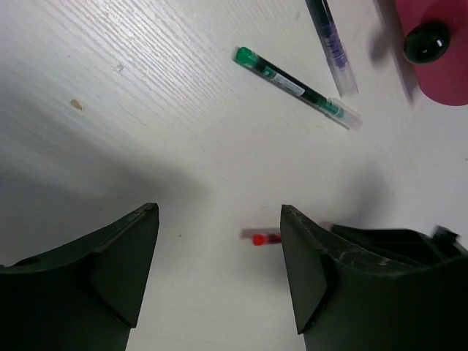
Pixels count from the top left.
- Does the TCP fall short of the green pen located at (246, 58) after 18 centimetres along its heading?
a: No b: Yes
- a: No
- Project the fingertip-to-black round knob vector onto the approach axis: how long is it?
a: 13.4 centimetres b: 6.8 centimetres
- a: 13.4 centimetres
